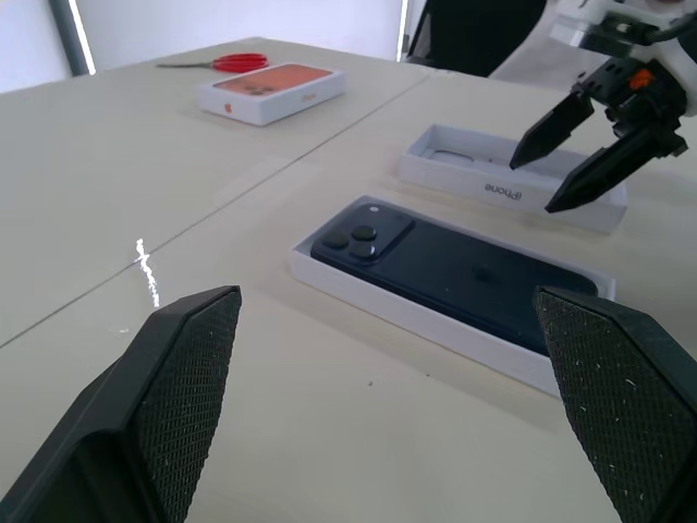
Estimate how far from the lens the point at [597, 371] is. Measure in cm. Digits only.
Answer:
7.9
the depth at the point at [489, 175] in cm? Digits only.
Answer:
34.8
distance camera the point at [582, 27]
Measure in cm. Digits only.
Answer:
23.7
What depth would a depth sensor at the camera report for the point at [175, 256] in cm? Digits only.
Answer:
28.6
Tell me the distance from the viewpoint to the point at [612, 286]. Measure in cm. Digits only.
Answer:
24.7
